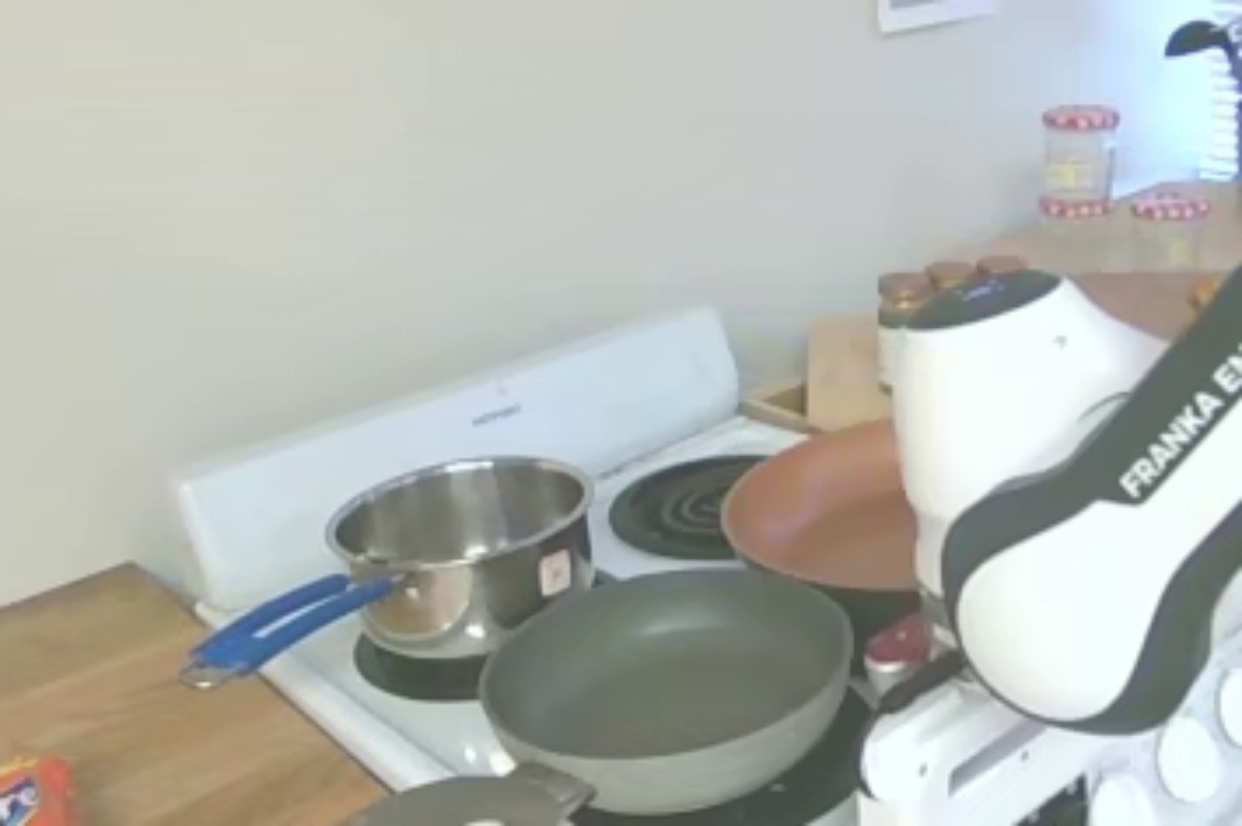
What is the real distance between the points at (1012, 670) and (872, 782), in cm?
15.0
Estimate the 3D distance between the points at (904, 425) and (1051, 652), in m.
0.153
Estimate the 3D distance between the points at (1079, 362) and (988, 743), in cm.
18.9
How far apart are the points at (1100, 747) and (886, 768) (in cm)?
13.3
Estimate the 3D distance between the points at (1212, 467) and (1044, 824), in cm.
31.0
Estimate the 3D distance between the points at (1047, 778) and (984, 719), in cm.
6.3
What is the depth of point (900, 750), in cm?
59.5
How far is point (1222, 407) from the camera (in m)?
0.409
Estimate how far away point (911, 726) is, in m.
0.602
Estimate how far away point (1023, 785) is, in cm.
64.1
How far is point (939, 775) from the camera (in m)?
0.604
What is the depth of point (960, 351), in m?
0.554
